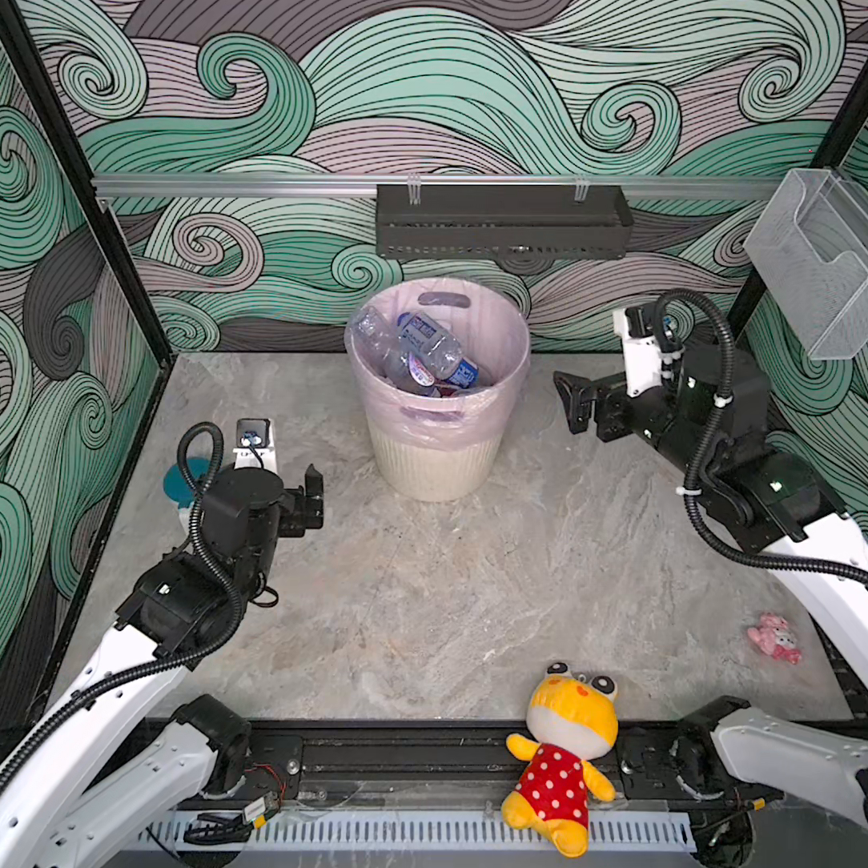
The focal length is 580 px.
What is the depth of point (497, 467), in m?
1.048
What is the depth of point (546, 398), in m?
1.162
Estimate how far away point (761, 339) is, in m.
1.129
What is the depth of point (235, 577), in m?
0.525
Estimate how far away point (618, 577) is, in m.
0.918
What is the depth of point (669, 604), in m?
0.893
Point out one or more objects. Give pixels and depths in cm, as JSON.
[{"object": "white ribbed waste bin", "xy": [413, 468], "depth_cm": 92.6}]
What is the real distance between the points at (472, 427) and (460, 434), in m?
0.019
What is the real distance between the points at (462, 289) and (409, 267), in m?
0.214
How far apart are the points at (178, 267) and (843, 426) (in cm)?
118.8
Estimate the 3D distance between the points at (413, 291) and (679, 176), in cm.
48.8
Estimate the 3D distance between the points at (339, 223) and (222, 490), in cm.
65.8
